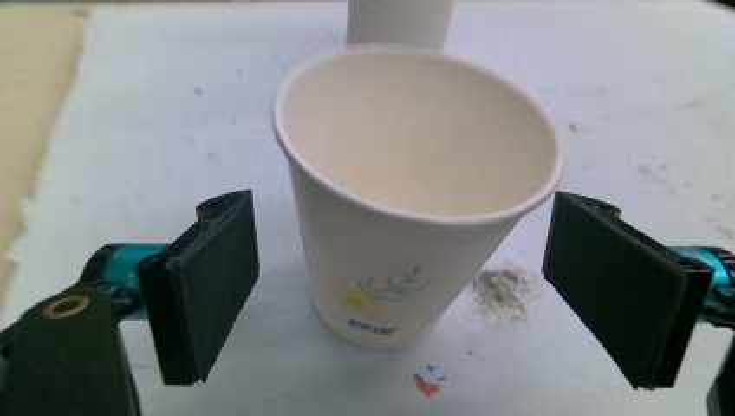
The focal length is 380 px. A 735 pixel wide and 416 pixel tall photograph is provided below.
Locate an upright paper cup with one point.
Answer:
[415, 196]

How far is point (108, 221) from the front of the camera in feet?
0.521

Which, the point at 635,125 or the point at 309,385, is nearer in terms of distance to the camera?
the point at 309,385

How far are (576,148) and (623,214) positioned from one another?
2.25 inches

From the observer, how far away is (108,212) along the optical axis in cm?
16.2

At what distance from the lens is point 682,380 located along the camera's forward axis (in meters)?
0.138

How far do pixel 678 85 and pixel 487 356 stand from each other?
0.336 m

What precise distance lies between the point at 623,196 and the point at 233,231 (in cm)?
21.4

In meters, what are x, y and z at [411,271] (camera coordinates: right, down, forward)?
(0.011, 0.016, 0.092)

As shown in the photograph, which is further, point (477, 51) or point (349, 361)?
point (477, 51)

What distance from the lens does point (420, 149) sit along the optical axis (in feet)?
0.429

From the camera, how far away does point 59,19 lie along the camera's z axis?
0.935 feet

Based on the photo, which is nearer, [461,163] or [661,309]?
[661,309]

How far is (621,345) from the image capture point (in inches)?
3.01

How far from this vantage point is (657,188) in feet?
0.719

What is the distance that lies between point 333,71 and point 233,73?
19.0cm

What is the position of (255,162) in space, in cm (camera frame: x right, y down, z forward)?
(-5.8, -2.4, 19.6)

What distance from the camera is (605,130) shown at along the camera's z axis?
0.258 m
